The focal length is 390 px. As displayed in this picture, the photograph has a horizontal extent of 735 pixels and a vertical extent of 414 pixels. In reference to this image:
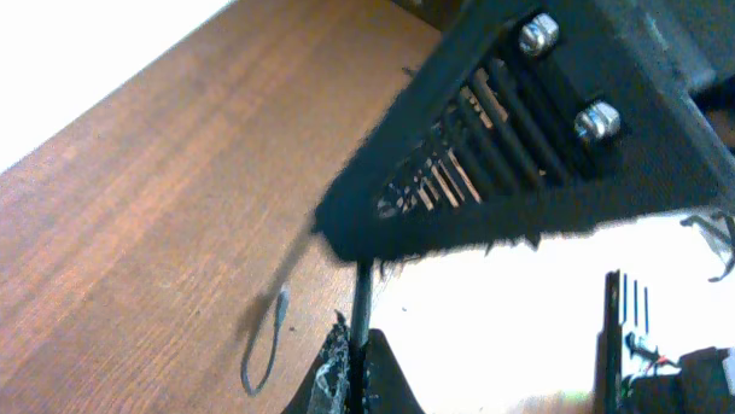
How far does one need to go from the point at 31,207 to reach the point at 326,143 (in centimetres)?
33.8

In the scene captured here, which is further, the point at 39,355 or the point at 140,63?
the point at 140,63

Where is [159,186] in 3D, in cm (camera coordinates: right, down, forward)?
(-23.5, -2.3, 44.1)

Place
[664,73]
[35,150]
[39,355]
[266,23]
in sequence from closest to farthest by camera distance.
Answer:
[664,73]
[39,355]
[35,150]
[266,23]

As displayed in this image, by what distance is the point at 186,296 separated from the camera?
0.40 m

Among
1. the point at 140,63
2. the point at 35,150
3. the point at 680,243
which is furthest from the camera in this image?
the point at 680,243

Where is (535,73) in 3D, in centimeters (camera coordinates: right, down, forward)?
(3.6, -2.9, 8.5)

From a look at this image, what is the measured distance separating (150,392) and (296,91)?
0.42m

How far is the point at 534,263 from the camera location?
58.5 cm

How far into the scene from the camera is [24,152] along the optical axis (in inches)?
15.96

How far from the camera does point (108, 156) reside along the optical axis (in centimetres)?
43.6

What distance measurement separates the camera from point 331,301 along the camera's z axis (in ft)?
1.47

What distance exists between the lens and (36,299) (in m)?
0.35

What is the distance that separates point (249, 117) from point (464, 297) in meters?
0.37

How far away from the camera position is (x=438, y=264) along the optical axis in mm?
523

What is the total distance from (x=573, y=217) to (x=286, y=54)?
606mm

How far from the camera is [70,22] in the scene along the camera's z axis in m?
0.38

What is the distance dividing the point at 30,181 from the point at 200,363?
25.7 centimetres

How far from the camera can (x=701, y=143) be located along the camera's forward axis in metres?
0.07

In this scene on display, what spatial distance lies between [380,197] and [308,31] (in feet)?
2.11

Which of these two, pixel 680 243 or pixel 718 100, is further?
pixel 680 243

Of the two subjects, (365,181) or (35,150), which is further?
(35,150)

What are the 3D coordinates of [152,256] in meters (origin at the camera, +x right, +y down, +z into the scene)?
(-0.223, 0.051, 0.402)
